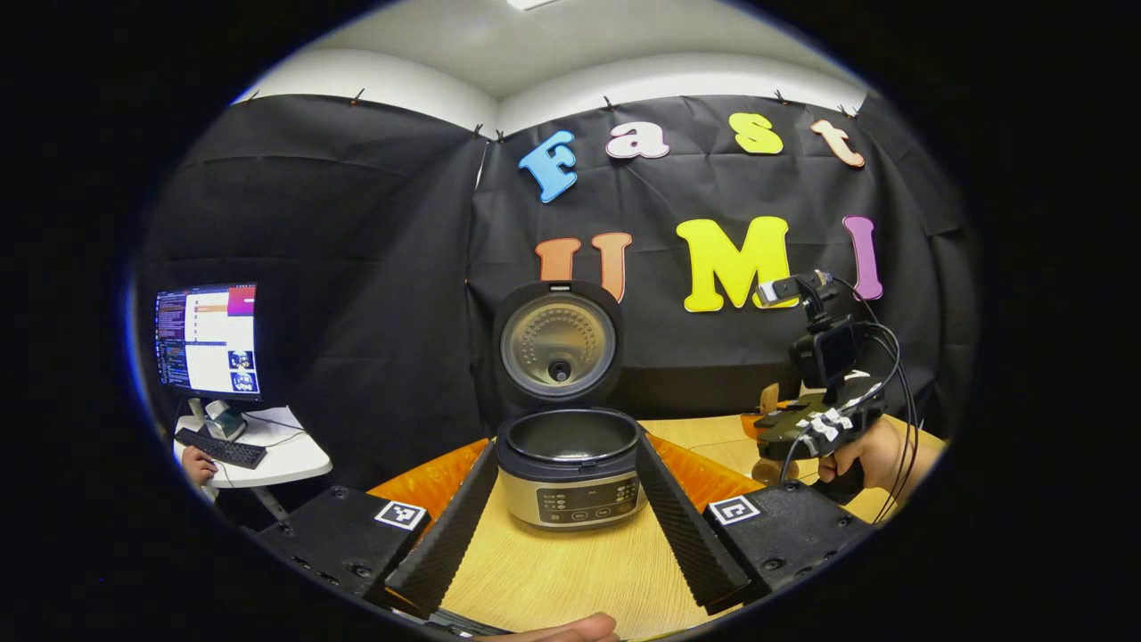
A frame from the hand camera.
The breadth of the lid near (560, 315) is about 20.3 centimeters.
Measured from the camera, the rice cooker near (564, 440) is 40.8 centimeters away.
